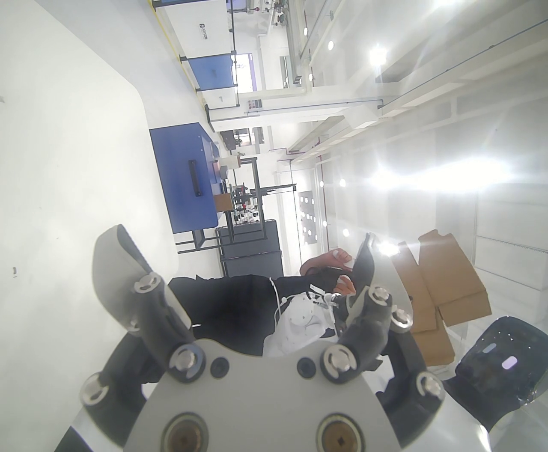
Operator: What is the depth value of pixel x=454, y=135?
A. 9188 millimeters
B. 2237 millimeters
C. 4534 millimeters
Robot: C
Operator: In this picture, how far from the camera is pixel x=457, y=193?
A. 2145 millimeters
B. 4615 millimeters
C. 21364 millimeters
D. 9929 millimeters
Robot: B
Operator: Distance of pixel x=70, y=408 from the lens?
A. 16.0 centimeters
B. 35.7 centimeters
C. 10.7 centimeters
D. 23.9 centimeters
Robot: D
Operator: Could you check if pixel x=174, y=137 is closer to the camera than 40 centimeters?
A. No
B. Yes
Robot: A
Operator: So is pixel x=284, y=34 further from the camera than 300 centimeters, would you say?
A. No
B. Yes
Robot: B
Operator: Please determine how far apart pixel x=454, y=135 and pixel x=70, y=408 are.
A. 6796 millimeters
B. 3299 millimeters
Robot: A
